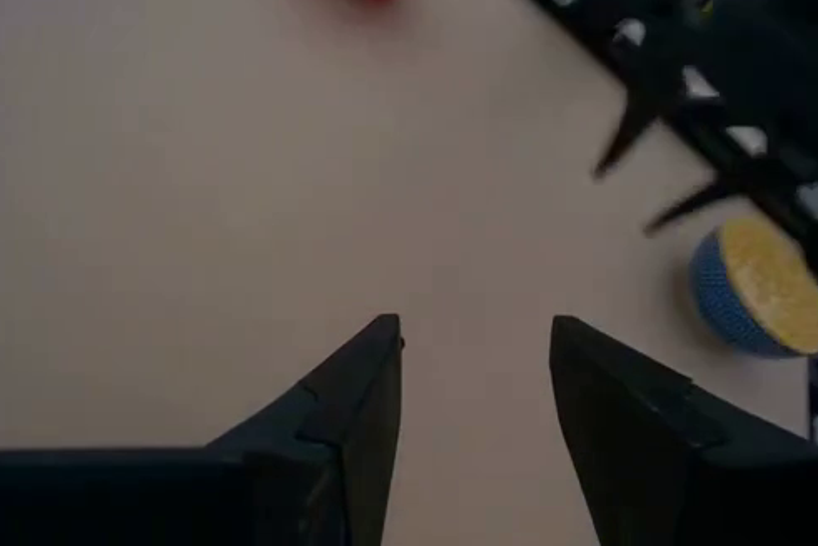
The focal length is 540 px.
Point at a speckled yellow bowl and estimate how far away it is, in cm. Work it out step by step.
Pixel: (758, 286)
Endpoints: (720, 226), (789, 354)
Apparent size = √((789 − 720)² + (354 − 226)²) = 145 px
True size ≈ 11.3 cm
Depth = focal length × true size ÷ apparent size = 540 × 11.3 ÷ 145 = 42.1 cm
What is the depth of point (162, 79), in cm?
31.4
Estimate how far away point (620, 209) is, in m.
0.492
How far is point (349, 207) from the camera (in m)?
0.339
